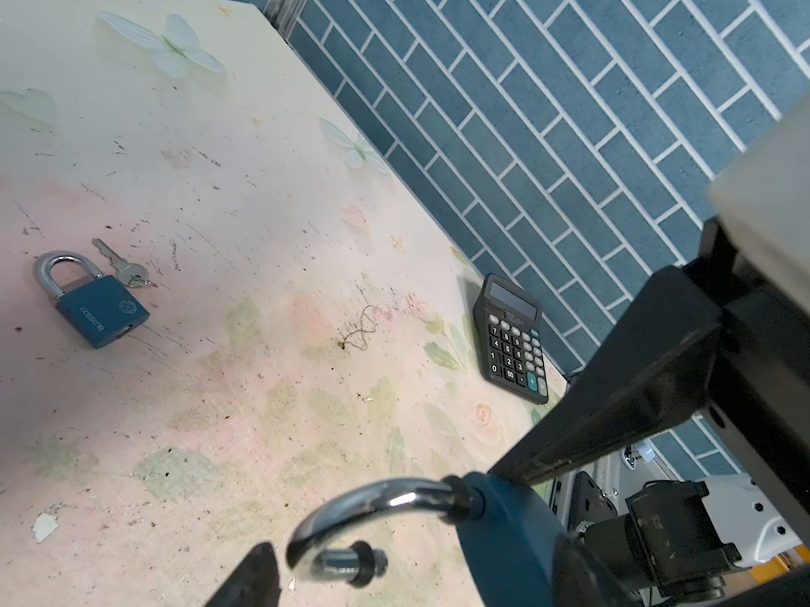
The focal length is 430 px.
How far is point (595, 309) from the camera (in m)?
0.686
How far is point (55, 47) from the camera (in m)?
0.372
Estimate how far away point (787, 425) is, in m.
0.105
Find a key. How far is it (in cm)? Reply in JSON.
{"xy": [130, 274], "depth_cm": 31.2}
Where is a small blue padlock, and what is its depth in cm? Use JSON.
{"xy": [100, 309], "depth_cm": 27.5}
